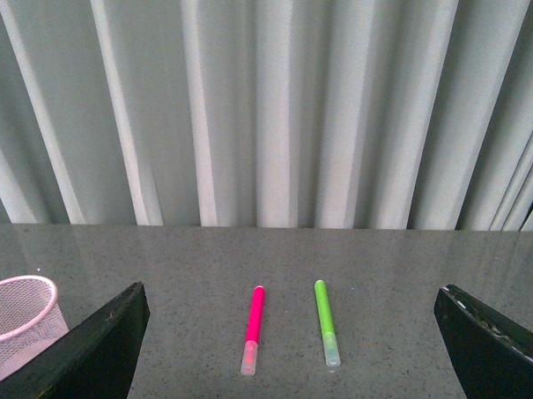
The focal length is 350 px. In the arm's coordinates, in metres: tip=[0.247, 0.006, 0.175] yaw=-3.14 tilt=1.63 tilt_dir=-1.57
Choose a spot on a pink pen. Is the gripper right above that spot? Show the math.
Pink pen: pixel (252, 328)
Where the gripper would land: below the picture
Gap right in the picture ≈ -0.022 m
Gap up in the picture ≈ 0.237 m
Picture right, in the arm's axes = (cos(yaw), sin(yaw)) = (cos(-3.14), sin(-3.14)) = (-1.000, -0.002)
Picture up, in the arm's axes = (-sin(yaw), cos(yaw)) = (0.002, -1.000)
Move = gap right · picture right + gap up · picture up = -0.022 · (-1.000, -0.002) + 0.237 · (0.002, -1.000) = (0.022, -0.237) m
Goal = tip + move = (0.247, 0.006) + (0.022, -0.237) = (0.269, -0.231) m
Length of the move = √(0.022² + (-0.237)²) = 0.238 m
Lined up (within 0.02 m)? 0.238 ≥ 0.02, so no
